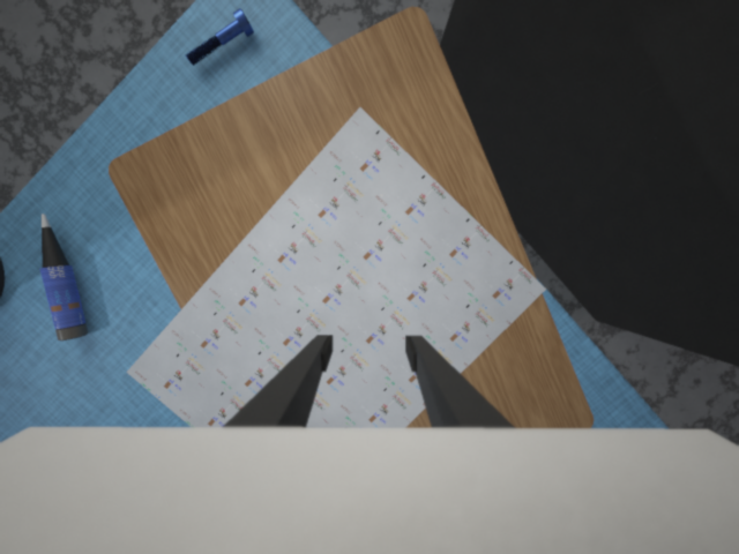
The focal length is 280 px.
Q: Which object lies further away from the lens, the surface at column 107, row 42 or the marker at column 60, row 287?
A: the surface at column 107, row 42
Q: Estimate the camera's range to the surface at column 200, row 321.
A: 0.241 m
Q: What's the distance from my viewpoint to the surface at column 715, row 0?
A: 0.297 m
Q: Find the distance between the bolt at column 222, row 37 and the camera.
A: 0.210 m
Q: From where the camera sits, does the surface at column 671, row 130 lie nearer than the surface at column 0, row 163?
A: yes
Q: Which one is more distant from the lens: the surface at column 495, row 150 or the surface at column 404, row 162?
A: the surface at column 495, row 150
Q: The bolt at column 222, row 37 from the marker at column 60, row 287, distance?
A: 0.230 m
